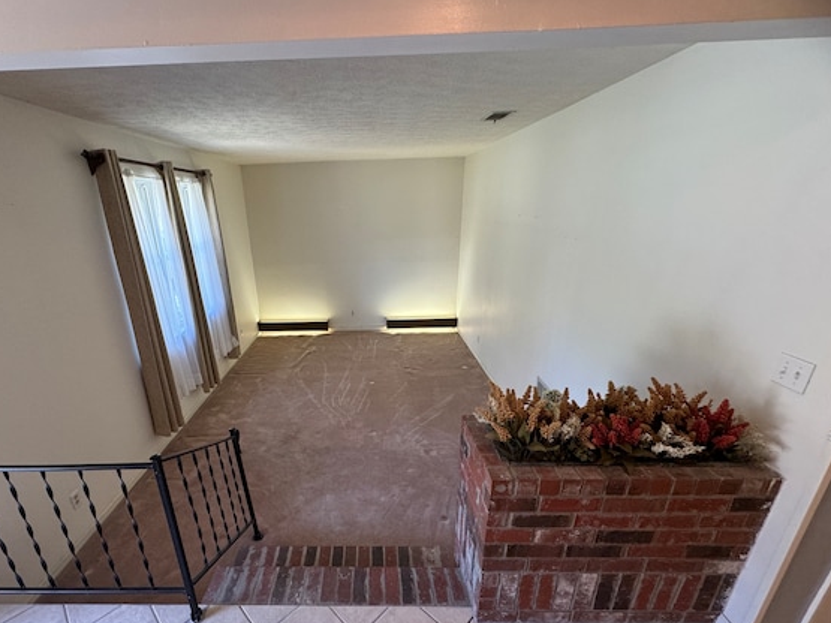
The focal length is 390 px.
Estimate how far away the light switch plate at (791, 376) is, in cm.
120.0
